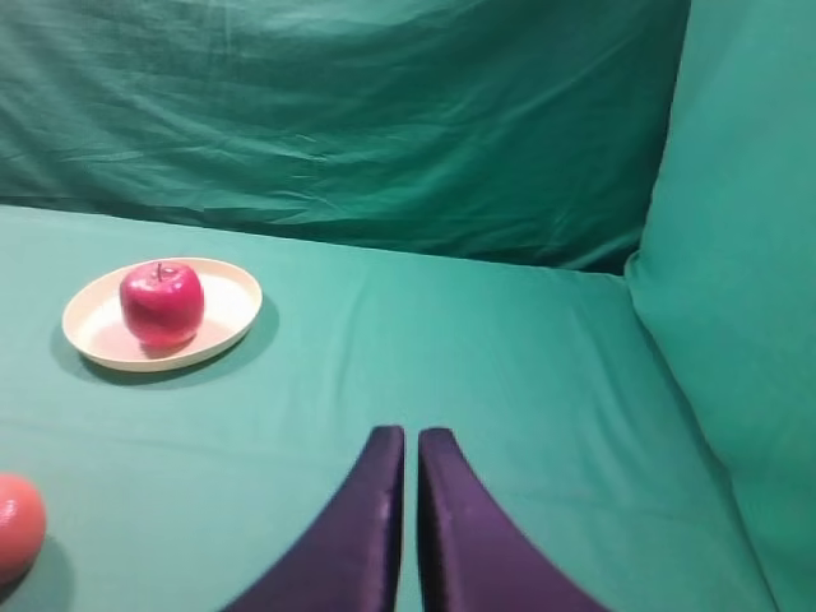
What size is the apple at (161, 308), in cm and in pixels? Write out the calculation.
Physical span: about 8.1 cm
Opposite edges: (161, 262), (161, 347)
Span in the image = 347 - 262 = 85 px
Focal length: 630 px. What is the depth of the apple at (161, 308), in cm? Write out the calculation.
Distance = focal length * physical span / span in the image = 630 * 8.1 / 85 = 60.0 cm
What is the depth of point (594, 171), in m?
0.752
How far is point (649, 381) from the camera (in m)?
0.605
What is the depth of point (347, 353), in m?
0.620
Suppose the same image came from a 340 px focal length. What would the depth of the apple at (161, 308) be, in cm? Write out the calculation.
Distance = focal length * physical span / span in the image = 340 * 8.1 / 85 = 32.4 cm
